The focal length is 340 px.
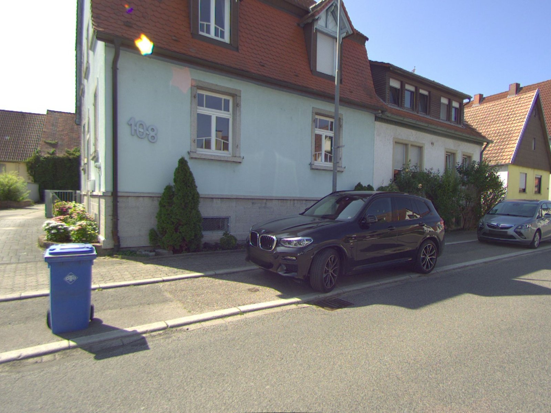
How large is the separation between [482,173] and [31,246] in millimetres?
16990

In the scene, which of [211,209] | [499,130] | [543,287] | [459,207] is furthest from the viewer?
[499,130]

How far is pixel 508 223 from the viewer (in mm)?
11270

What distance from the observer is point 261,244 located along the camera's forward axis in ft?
19.0

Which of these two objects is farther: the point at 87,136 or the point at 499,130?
the point at 499,130

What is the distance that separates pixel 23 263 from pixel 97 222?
1.78m

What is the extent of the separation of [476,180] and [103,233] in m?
15.0

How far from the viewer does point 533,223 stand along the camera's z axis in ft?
37.1

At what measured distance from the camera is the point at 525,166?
22031 mm

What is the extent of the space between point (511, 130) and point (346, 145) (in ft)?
50.0

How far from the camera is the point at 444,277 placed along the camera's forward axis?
6762 millimetres

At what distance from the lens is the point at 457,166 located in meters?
16.0

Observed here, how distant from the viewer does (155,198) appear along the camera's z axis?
8.20m

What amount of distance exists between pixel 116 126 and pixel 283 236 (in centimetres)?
482

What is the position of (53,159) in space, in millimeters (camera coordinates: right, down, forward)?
(-23261, -4732, 36111)

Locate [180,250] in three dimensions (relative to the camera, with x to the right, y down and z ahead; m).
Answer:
(-2.21, 0.99, 7.92)

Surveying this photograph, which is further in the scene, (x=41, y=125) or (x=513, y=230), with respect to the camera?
(x=41, y=125)

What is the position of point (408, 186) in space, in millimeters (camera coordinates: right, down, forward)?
(5311, -784, 13450)

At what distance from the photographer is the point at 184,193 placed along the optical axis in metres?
7.94

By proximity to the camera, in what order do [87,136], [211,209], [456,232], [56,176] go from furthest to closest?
[56,176], [456,232], [87,136], [211,209]

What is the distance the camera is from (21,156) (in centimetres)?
3537

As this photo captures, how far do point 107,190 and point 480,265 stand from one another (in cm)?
889
